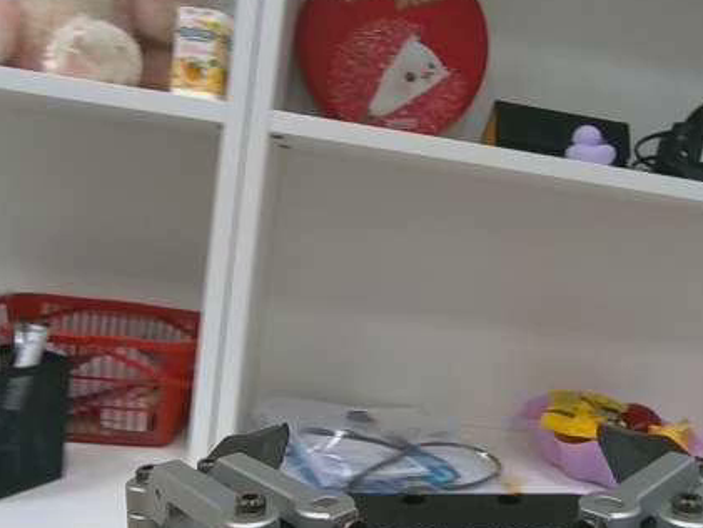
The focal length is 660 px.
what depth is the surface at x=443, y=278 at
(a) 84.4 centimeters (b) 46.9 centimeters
(a) 84.4 centimeters
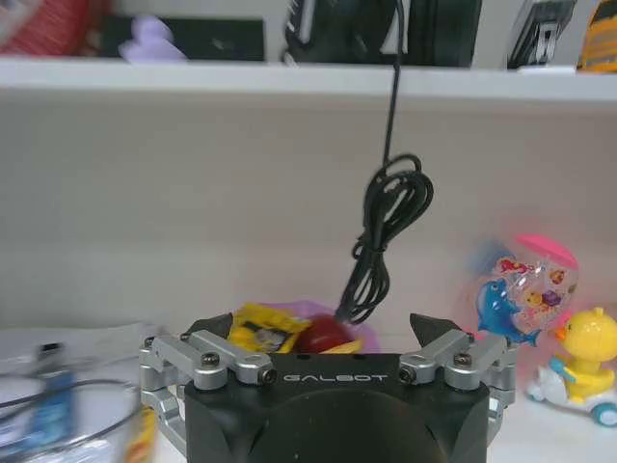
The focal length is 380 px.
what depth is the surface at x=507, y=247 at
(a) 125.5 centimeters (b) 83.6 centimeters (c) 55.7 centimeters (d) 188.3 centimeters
(c) 55.7 centimeters
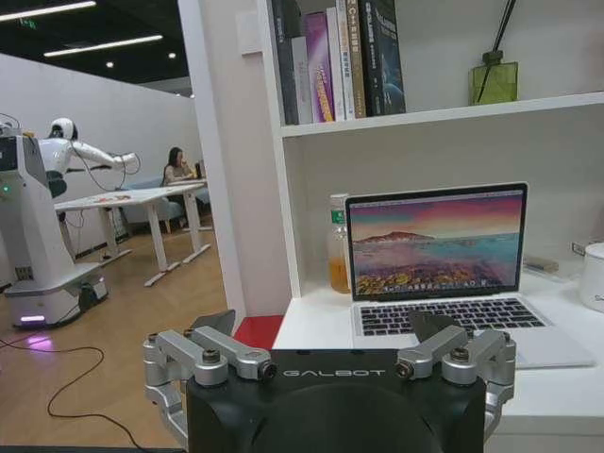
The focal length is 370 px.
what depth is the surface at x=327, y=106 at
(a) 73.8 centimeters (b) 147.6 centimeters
(a) 73.8 centimeters
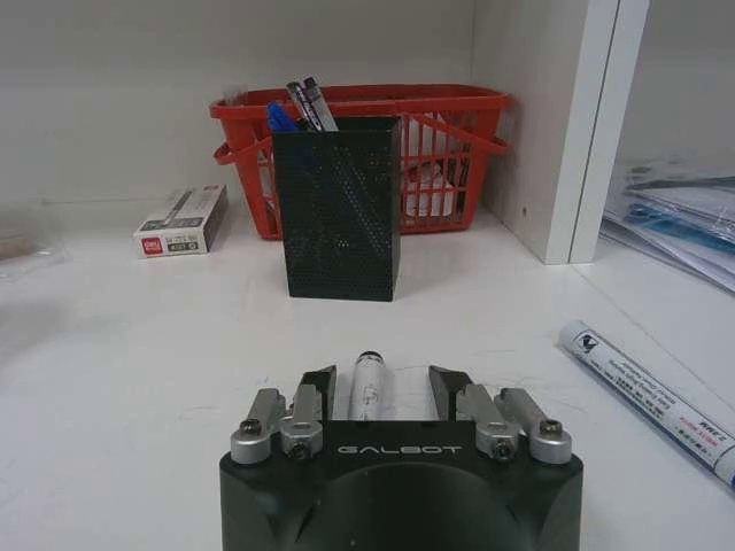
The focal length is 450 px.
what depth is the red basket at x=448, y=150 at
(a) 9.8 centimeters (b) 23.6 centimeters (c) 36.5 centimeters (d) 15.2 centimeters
(c) 36.5 centimeters
